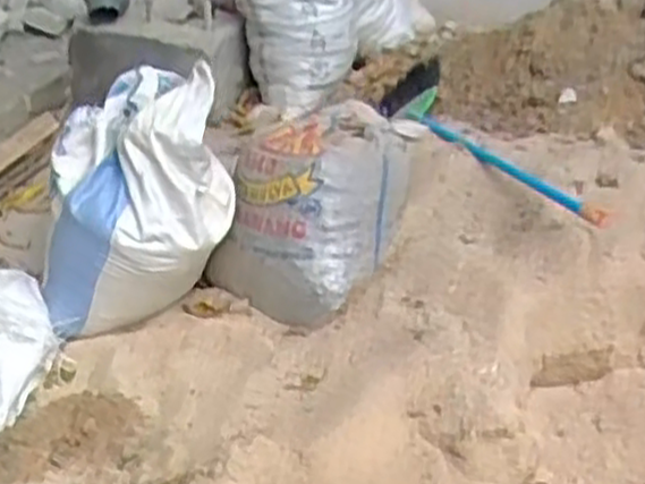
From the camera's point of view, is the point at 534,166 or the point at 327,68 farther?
the point at 327,68

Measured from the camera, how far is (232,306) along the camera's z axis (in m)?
1.70

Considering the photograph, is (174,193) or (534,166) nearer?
(174,193)

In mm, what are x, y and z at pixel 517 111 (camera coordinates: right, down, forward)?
(466, -312, 2144)

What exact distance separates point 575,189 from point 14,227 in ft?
4.14

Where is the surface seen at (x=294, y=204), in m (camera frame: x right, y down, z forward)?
(-0.053, -0.070, 1.657)

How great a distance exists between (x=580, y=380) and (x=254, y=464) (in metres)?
0.65

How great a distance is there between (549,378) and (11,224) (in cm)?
125.9

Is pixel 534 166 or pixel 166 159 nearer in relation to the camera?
pixel 166 159

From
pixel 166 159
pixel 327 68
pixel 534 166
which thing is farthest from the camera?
pixel 327 68

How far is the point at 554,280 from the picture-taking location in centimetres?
160.2

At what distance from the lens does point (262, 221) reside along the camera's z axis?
5.491ft

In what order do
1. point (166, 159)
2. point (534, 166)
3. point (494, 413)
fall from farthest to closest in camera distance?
point (534, 166), point (166, 159), point (494, 413)

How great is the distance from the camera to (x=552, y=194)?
1.78 metres

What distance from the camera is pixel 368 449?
1341 millimetres

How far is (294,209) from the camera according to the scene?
1.66m

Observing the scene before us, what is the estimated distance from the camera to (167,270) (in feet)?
5.30

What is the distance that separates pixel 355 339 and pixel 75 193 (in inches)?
22.20

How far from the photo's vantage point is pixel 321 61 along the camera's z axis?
8.266 feet

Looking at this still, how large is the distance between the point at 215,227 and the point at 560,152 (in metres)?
0.90

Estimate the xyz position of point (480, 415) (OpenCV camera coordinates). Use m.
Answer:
(0.240, 0.264, 1.363)

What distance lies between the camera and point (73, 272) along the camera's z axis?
5.250 feet

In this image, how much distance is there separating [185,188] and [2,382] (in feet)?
1.51
